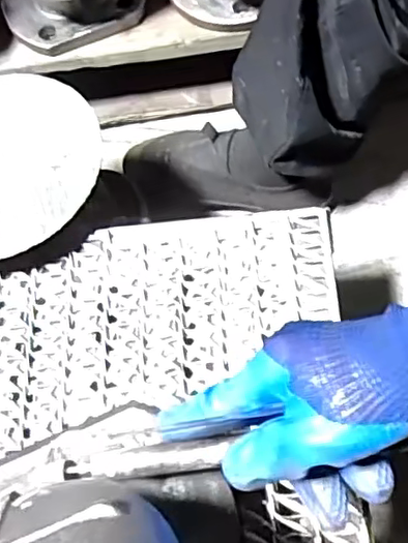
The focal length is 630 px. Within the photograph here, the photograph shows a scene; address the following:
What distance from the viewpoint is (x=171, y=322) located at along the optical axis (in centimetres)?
47.8

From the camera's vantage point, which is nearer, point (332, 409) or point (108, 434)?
point (332, 409)

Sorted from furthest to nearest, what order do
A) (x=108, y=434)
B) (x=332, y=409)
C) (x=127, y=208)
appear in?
(x=127, y=208) → (x=108, y=434) → (x=332, y=409)

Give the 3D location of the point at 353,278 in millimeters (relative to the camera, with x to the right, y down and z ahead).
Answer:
(163, 7, 683)

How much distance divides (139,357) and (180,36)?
363 millimetres

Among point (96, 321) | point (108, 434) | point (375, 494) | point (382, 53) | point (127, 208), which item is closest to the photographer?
point (375, 494)

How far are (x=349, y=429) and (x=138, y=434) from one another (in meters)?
0.126

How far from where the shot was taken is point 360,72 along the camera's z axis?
18.15 inches

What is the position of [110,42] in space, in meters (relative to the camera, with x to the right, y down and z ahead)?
(-0.100, -0.244, 0.660)

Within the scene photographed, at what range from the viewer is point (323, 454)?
0.963 ft

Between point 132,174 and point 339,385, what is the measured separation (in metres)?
0.474

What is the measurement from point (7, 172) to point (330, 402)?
0.318 meters

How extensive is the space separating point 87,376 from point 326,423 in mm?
227

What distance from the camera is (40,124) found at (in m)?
0.502

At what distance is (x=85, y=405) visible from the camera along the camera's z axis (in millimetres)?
462

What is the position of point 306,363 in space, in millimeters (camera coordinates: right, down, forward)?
(49, 43, 306)

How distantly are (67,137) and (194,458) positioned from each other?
0.890ft

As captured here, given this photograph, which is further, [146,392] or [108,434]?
[146,392]

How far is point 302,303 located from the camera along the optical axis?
467 mm

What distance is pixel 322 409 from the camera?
0.294 meters

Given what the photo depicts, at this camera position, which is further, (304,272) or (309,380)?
(304,272)

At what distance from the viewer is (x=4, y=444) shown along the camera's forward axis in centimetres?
46.5

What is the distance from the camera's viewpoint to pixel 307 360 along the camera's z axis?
306mm
